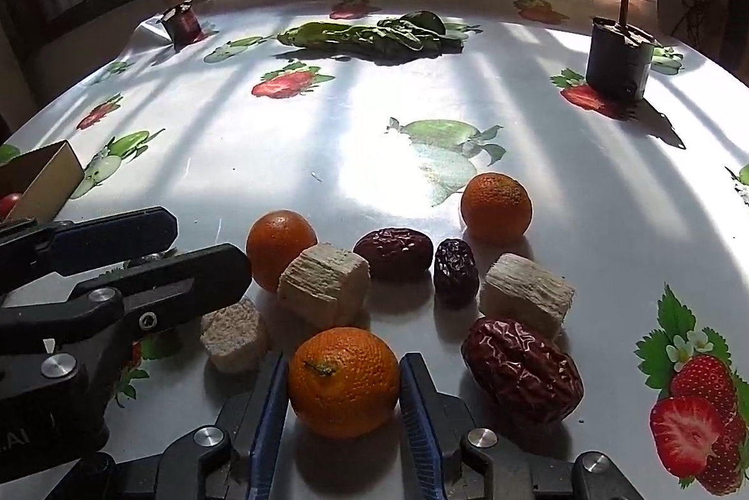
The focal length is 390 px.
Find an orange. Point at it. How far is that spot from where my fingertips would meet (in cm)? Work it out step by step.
Where the fingertips would meet: at (343, 368), depth ≈ 12.9 cm
Orange: at (344, 374), depth ≈ 10.5 cm
Ahead = object depth − fingertip depth = 10.5 − 12.9 = -2.4 cm
Right of the fingertips ≈ 0.0 cm
Down from the fingertips ≈ -0.5 cm
Distance = √(ahead² + right² + down²) = √((-2.4)² + 0.0² + (-0.5)²) = 2.5 cm
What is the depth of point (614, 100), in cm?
24.2
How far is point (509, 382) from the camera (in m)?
0.102
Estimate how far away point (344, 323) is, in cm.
14.0
